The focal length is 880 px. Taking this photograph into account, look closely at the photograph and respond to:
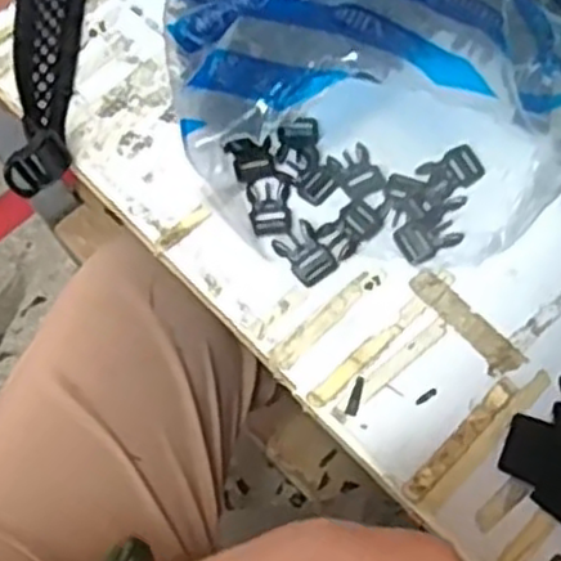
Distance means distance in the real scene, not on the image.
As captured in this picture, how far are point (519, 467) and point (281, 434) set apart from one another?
59.0 centimetres

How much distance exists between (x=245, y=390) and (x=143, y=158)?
0.668 feet

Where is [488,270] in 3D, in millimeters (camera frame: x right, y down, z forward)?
(106, -5, 446)

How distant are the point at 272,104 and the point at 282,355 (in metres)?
0.123

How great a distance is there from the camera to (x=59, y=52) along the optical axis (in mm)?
508

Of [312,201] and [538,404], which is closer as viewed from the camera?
[538,404]

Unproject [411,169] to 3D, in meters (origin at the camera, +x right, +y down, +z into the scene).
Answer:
(0.070, -0.059, 0.469)

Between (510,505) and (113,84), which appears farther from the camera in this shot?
(113,84)

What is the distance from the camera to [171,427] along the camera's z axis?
53.0cm

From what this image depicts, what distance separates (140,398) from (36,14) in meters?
0.231

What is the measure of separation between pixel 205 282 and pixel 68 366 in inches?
5.08

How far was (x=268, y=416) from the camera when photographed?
986 millimetres

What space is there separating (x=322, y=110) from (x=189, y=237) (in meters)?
0.102

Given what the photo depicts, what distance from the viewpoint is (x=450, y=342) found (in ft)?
1.423

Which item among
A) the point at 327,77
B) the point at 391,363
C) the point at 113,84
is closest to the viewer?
the point at 327,77

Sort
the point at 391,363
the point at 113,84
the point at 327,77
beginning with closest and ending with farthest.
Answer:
1. the point at 327,77
2. the point at 391,363
3. the point at 113,84

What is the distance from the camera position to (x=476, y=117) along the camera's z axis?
1.569 feet

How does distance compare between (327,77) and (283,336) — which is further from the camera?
(283,336)

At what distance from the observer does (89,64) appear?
51.3cm

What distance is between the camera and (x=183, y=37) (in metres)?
0.453

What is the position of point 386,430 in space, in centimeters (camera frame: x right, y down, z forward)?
(5.1, 7.2, 41.9)

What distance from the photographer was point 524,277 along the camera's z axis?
1.455ft

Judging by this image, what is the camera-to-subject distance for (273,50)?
399 millimetres
